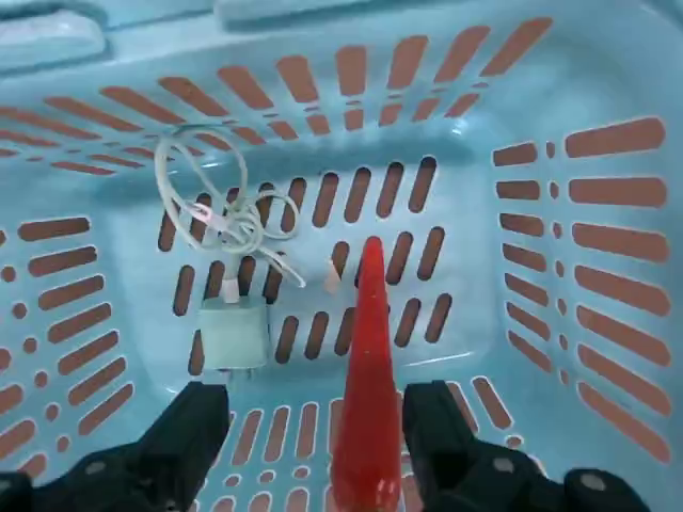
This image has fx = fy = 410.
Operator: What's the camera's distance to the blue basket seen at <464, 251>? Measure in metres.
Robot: 0.285 metres.
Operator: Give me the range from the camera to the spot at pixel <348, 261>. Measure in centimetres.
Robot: 28.8 centimetres.
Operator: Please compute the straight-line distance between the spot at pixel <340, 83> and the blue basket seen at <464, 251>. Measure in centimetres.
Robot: 16.3 centimetres.
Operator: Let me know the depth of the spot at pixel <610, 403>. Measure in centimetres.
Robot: 17.7 centimetres.
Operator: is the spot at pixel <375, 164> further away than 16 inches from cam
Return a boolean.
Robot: False
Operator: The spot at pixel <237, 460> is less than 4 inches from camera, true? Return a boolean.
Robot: False
